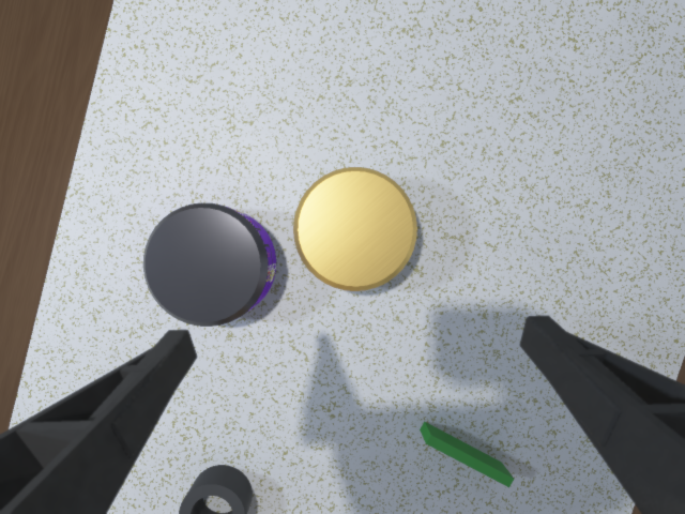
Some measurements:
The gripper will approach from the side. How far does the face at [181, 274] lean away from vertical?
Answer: approximately 90°
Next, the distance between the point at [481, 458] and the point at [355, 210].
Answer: approximately 21.5 centimetres
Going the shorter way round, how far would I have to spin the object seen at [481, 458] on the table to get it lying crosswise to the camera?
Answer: approximately 29°
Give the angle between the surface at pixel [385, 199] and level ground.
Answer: approximately 0°
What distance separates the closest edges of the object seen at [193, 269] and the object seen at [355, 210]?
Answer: approximately 2.0 centimetres
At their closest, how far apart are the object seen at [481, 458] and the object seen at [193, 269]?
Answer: approximately 16.4 centimetres
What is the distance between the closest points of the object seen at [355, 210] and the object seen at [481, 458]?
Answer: approximately 12.3 centimetres
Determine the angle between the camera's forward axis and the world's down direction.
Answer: approximately 2°
